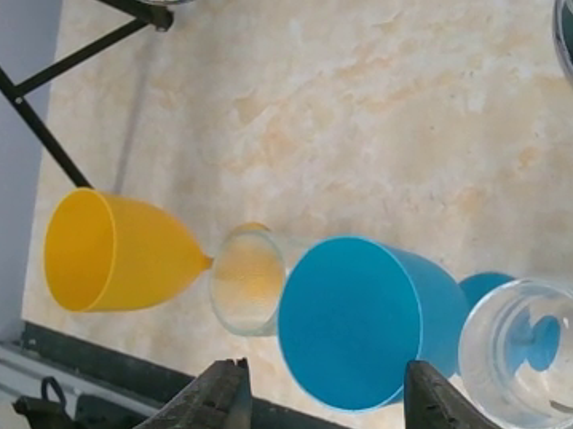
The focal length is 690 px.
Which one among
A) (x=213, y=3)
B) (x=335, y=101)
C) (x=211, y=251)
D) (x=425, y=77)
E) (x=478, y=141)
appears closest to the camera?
(x=478, y=141)

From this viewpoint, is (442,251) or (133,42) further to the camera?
(133,42)

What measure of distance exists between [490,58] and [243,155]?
234mm

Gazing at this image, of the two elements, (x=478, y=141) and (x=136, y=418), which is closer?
(x=478, y=141)

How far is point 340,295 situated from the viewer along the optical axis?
345 millimetres

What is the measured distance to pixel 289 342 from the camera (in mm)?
343

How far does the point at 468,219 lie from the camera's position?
18.37 inches

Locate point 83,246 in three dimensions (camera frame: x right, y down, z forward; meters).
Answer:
(-0.140, 0.023, 0.492)

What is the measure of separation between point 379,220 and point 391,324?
0.635ft

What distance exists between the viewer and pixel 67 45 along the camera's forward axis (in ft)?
2.71

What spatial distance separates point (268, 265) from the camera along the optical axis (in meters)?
0.51

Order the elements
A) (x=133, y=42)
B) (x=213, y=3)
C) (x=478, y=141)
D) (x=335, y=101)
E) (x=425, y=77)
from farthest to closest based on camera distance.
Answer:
(x=133, y=42) > (x=213, y=3) > (x=335, y=101) > (x=425, y=77) > (x=478, y=141)

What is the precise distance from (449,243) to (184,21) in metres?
0.37

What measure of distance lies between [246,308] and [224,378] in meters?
0.35

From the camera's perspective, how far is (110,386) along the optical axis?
2.309 feet

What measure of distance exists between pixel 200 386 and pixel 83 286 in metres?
0.38

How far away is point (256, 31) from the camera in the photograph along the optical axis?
24.70 inches

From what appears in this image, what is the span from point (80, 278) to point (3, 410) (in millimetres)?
128

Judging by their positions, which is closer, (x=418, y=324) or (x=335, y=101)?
(x=418, y=324)

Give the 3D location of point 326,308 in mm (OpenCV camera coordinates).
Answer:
(21, 48, 347)

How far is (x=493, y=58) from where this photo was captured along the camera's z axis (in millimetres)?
472

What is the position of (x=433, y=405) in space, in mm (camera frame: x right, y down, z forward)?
(24, 32, 111)

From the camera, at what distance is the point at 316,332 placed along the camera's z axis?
1.130ft
